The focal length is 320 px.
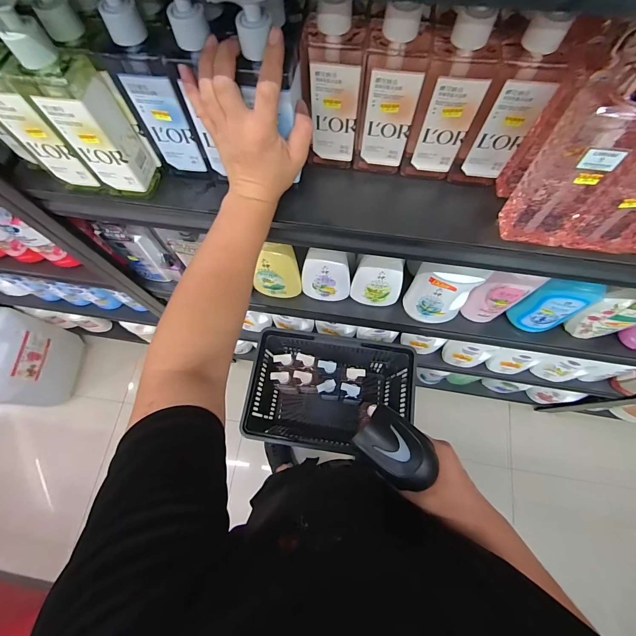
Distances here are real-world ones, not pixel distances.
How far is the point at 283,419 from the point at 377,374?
0.372 m

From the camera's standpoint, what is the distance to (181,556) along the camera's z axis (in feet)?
1.032

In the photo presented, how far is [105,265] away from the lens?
0.702m

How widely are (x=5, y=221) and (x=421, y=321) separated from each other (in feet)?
2.978

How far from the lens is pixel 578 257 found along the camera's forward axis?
44.1cm

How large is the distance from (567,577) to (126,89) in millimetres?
2018

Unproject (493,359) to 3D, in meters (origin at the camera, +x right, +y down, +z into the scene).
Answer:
(0.541, 0.127, 1.001)

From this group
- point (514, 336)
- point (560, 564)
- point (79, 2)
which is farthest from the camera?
point (560, 564)

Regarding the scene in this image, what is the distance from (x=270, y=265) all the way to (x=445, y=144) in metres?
0.375

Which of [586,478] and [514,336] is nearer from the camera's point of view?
[514,336]

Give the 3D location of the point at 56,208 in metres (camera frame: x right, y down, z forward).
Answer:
(-0.433, -0.181, 0.538)

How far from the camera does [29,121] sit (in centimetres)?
36.7

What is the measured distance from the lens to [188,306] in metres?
0.348

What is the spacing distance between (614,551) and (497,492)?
0.445 metres

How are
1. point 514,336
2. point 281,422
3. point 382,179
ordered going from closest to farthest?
1. point 382,179
2. point 514,336
3. point 281,422

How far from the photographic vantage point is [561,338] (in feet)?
2.531

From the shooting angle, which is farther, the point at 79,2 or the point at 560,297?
the point at 560,297

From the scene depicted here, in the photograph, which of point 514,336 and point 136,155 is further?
point 514,336

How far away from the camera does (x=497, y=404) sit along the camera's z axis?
1.560 m

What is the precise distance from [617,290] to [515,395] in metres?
0.975

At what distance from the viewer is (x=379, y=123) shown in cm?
40.9

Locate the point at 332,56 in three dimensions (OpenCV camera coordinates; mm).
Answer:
(16, -289, 359)

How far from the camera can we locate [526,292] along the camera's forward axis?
2.044 feet
